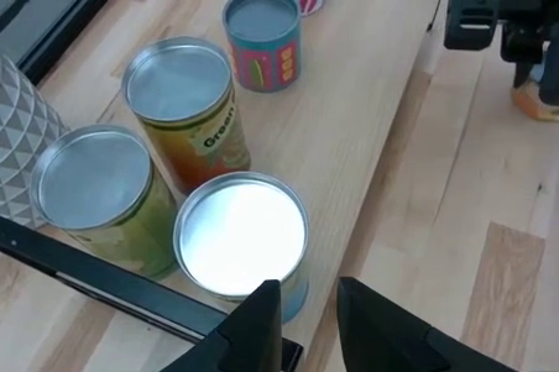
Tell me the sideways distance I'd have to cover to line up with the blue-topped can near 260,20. 0.8 in left
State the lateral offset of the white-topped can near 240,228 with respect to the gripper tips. 1.0 in left
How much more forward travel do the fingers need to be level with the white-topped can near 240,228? ~3.9 in
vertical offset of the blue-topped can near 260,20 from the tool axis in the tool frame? 4.1 in up
